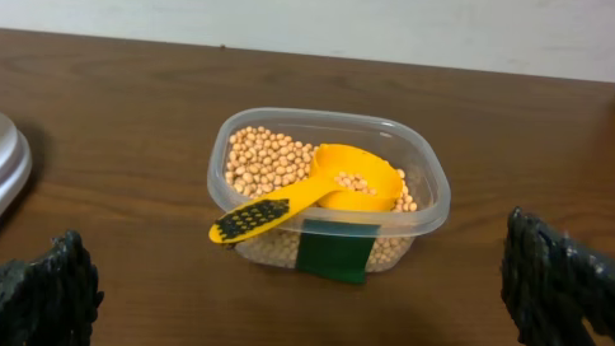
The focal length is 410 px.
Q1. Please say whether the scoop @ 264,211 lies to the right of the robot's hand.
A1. no

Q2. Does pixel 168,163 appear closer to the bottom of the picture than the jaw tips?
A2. no

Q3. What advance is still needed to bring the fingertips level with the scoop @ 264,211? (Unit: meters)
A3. 0.11 m

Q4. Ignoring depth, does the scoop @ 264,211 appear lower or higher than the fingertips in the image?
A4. higher

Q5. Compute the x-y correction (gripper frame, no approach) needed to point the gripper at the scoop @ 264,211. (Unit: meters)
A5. 0.01 m to the left, then 0.07 m down

